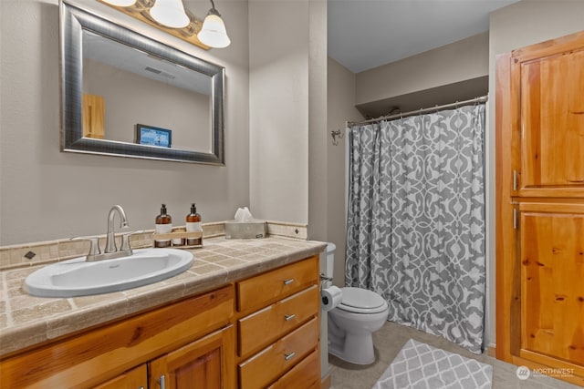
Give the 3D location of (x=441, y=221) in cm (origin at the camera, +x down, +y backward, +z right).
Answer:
(23, -228, 125)

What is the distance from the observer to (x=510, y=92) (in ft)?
6.20

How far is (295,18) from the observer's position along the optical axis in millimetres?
1646

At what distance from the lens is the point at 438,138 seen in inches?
90.6

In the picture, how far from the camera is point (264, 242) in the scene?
60.1 inches

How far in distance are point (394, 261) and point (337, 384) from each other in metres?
1.21

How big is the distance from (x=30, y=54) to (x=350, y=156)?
7.97ft

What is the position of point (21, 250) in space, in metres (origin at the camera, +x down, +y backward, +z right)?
(0.21, -1.03, -1.02)

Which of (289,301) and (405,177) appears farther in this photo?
(405,177)

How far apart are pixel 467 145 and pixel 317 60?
1.39 meters

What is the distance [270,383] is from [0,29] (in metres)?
1.73

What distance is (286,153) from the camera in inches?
67.0

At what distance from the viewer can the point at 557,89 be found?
174 cm

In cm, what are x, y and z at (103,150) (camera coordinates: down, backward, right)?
(-20, -123, -85)

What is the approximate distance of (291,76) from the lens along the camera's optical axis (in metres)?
1.67

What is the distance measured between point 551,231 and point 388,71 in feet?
6.36

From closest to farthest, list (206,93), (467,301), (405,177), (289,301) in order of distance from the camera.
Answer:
1. (289,301)
2. (206,93)
3. (467,301)
4. (405,177)

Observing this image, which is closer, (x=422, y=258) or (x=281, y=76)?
(x=281, y=76)

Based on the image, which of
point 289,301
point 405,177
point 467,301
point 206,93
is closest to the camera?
point 289,301

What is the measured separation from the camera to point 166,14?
1.30 m

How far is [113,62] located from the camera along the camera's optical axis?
1271 mm

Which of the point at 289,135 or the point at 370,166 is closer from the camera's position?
the point at 289,135

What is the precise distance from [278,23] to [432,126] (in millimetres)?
1501
